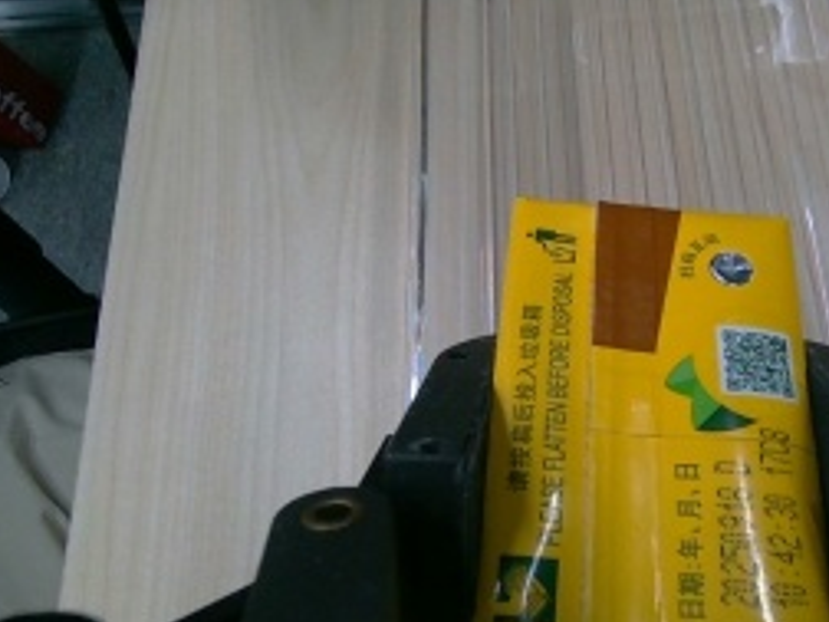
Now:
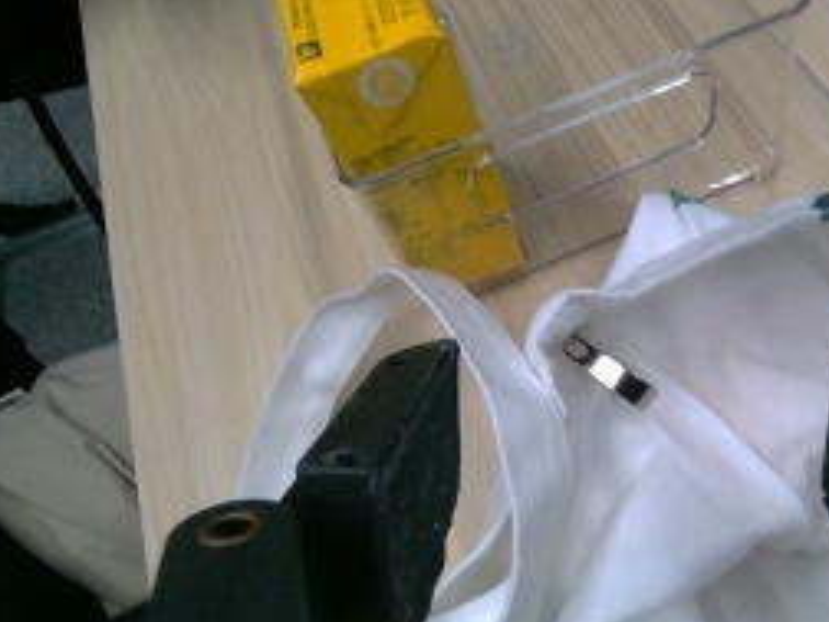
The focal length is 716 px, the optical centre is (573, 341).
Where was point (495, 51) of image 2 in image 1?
hidden
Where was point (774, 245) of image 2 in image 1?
out of view
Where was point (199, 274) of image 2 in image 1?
[199, 478]
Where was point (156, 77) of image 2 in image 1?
[230, 86]
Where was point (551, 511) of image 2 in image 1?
out of view
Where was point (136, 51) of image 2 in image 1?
[216, 26]
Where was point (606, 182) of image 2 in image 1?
hidden
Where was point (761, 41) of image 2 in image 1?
out of view
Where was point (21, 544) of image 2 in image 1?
out of view
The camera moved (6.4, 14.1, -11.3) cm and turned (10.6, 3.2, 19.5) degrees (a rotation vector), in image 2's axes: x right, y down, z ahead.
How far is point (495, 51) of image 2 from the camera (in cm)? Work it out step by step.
Same point in image 1: hidden, so can't triangulate
Depth: about 33.7 cm
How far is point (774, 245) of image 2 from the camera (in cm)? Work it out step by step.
Same point in image 1: out of view, so can't triangulate
Depth: about 23.3 cm
